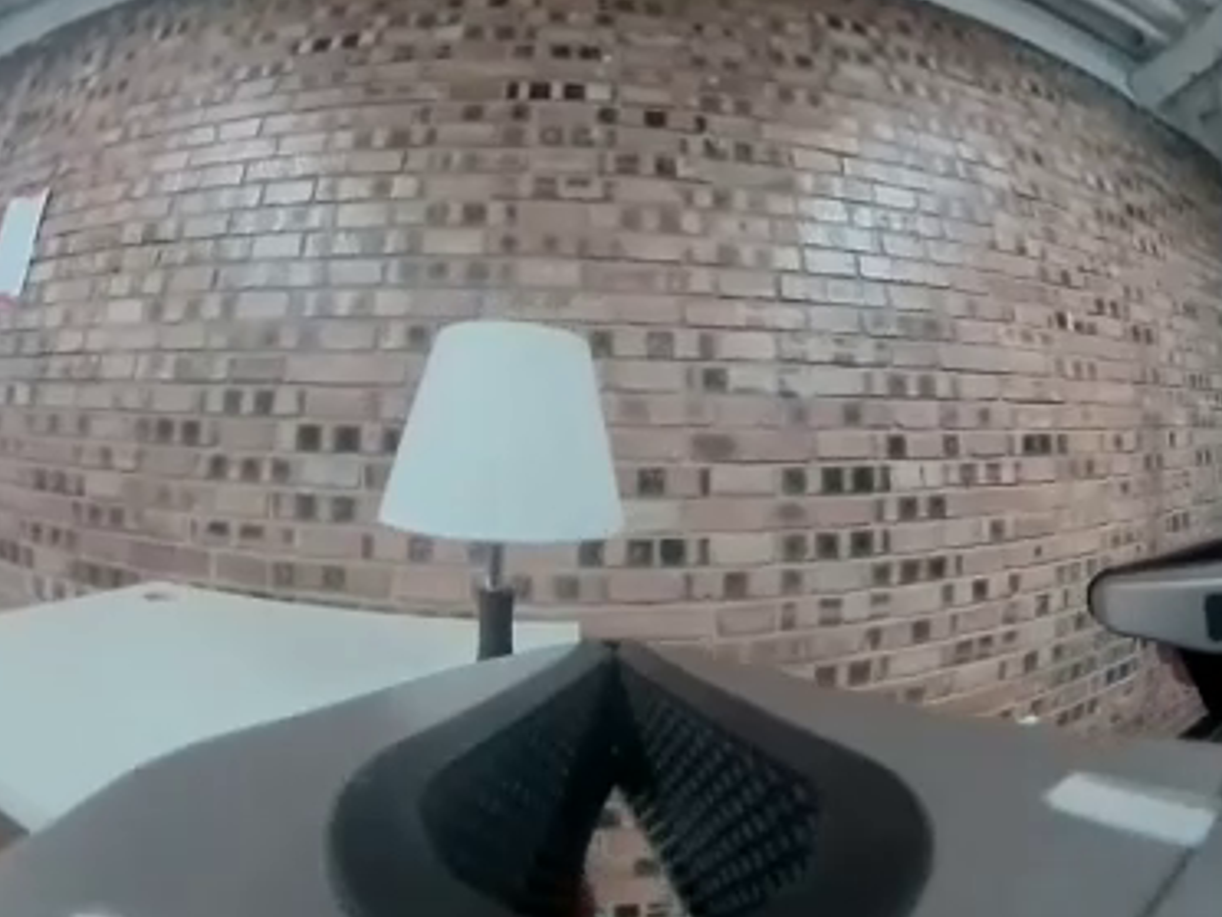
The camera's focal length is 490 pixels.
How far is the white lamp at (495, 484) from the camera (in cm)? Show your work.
Actual size ~ 18.4 cm
Opposite edges: (400, 454), (619, 523)
Apparent size = sqrt((619 - 400)**2 + (523 - 454)**2) = 230 px
Depth = focal length * actual size / apparent size = 490 * 18.4 / 230 = 39.2 cm
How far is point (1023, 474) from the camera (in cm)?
89.7
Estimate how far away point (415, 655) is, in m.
0.587
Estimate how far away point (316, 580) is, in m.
0.764
